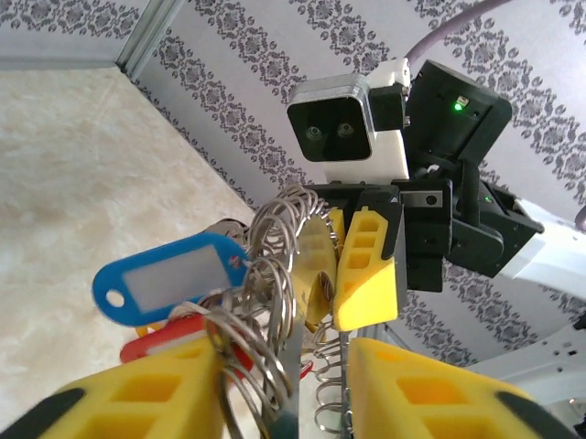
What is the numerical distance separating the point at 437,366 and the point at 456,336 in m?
0.81

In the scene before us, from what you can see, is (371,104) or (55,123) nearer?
(371,104)

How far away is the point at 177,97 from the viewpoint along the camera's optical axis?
0.77 meters

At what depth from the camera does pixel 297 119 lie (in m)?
0.20

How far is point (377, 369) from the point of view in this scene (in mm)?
73

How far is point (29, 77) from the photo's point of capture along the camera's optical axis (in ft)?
1.72

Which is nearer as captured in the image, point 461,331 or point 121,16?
point 121,16

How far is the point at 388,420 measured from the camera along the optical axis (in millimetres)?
61

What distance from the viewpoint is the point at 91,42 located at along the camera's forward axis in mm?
642

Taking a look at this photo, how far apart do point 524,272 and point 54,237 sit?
0.48m

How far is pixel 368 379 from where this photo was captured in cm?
7.4

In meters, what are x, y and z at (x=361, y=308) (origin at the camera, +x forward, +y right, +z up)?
(0.164, 0.034, -0.039)

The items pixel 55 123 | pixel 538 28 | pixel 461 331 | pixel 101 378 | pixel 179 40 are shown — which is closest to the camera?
pixel 101 378

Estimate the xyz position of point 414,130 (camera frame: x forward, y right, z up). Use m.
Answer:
(0.259, 0.092, 0.067)

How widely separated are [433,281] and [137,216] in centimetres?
42.1

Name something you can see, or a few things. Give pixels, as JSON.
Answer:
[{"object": "blue tag", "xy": [169, 279]}]

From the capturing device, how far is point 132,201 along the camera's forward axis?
1.704ft

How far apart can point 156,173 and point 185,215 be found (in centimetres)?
8.7
